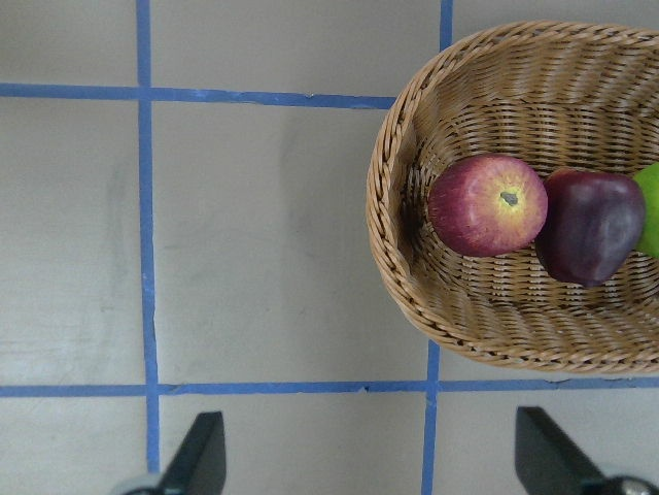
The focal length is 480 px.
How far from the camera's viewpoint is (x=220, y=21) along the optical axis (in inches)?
14.18

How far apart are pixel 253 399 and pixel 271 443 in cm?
4.3

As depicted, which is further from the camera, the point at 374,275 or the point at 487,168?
the point at 374,275

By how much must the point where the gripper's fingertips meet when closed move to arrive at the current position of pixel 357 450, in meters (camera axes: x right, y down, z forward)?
(0.008, 0.118, 0.252)

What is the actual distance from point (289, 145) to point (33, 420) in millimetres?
304

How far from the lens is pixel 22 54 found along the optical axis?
351mm

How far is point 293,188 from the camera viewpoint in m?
0.38

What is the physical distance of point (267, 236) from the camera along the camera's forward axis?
0.38 metres

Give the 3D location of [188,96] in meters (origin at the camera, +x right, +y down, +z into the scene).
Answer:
(-0.113, -0.113, 0.365)

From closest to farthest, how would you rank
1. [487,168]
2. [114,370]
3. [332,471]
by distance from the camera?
[487,168]
[114,370]
[332,471]

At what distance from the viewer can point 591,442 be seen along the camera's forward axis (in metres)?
0.43

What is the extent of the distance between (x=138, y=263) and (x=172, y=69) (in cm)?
15.2

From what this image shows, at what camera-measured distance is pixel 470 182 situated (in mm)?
318

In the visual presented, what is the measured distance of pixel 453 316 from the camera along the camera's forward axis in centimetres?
35.2

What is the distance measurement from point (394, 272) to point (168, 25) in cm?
25.0

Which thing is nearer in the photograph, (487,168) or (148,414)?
(487,168)

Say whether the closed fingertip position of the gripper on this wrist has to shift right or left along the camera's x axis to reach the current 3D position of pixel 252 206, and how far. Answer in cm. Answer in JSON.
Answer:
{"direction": "left", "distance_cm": 7.7}

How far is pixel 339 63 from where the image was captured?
371 mm

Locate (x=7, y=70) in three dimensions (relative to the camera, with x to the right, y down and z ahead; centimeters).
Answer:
(-24.4, -12.9, 35.1)

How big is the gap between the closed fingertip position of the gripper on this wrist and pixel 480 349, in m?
0.20

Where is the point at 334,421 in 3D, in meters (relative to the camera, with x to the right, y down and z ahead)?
(-0.001, 0.151, 0.407)

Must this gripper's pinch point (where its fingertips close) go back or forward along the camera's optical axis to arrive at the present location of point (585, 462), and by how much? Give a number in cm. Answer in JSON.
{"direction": "back", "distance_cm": 4.8}

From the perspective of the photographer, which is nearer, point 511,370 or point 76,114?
point 76,114

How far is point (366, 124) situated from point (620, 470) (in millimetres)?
390

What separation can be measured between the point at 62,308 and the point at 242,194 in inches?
6.65

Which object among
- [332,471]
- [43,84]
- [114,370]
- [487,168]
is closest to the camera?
[487,168]

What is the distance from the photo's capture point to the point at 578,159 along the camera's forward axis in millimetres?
392
